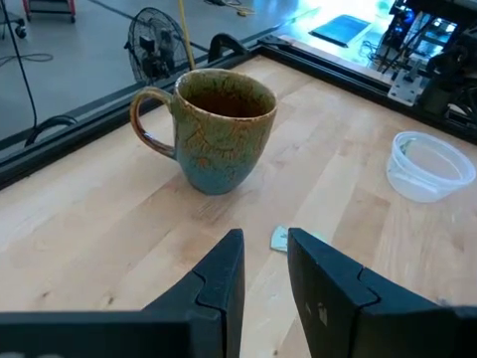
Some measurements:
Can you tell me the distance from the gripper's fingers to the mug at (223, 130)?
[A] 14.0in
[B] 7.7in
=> B
